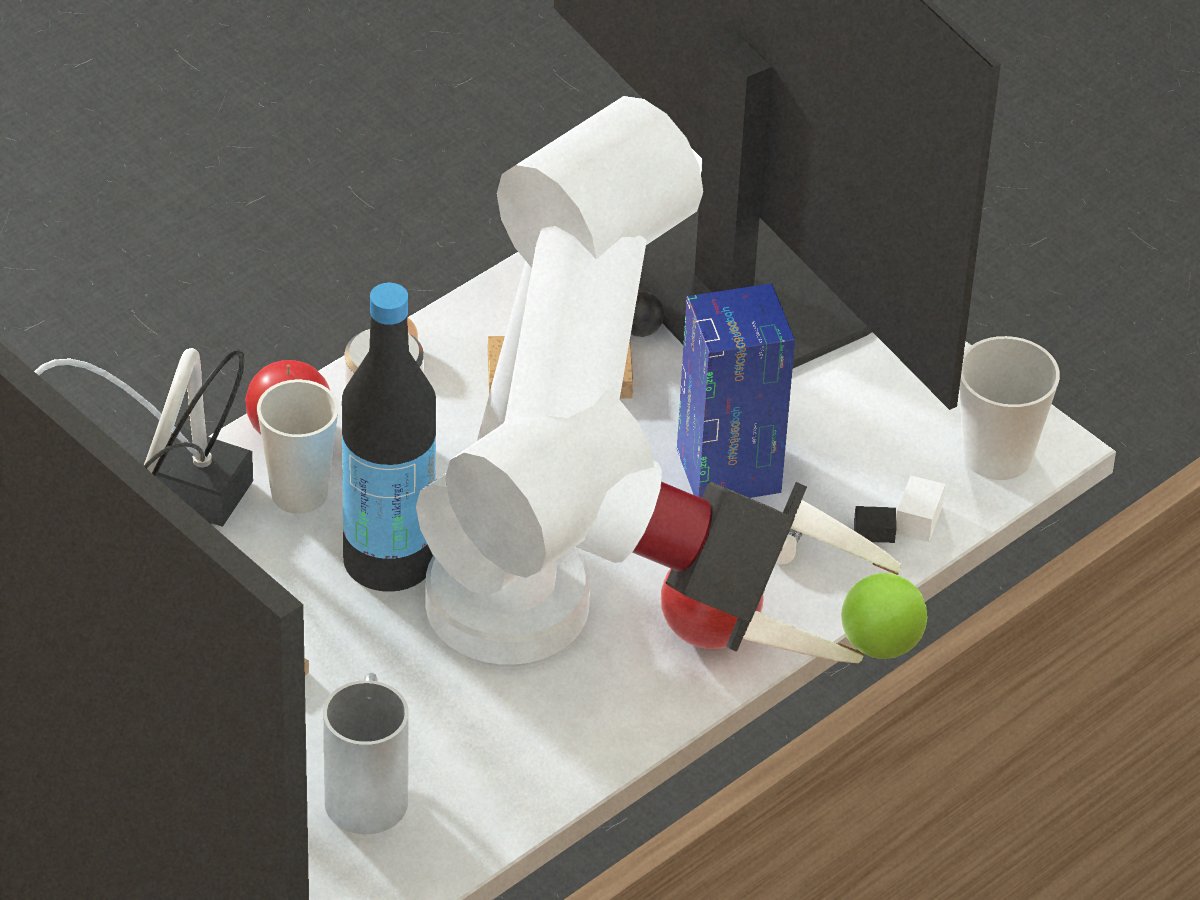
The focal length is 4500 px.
Input: What depth does the camera see the cup at pixel column 298, row 442 at in m? Digits only.
Output: 3.70
Input: What is the Euclidean distance between the cup at pixel column 298, row 442 and the bottle at pixel column 387, row 453 in m? Digits only.
Output: 0.13
Input: How much distance separates the camera from the point at column 307, row 383 in m? Digits only.
Output: 3.74
